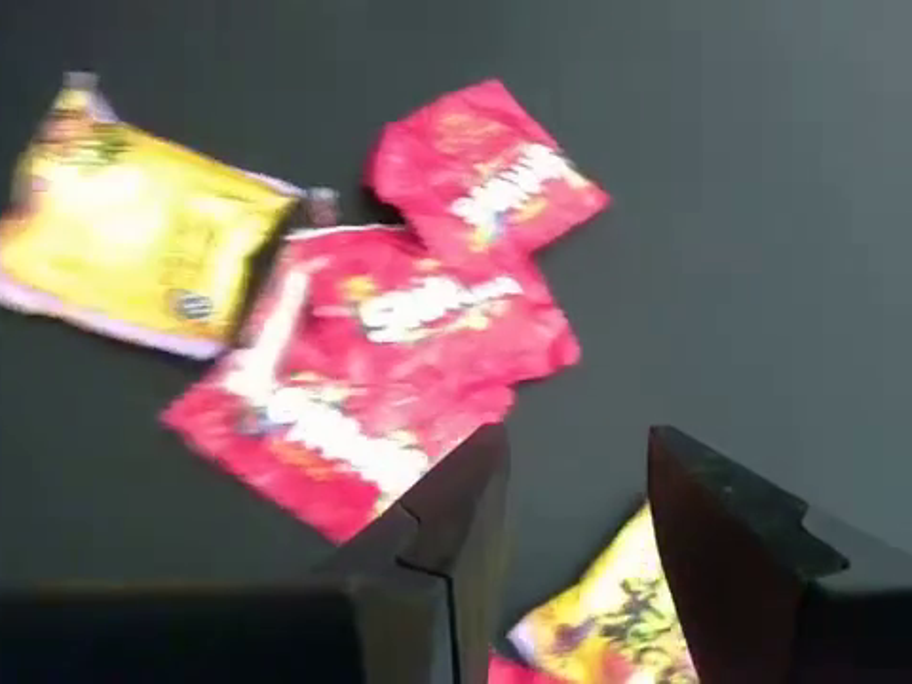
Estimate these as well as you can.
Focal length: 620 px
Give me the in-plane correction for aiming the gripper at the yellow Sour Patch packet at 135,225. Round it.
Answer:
left: 5 inches / up: 1 inch
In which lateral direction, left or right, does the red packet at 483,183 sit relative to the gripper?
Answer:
left
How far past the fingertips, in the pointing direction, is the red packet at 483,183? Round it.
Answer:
approx. 6 inches
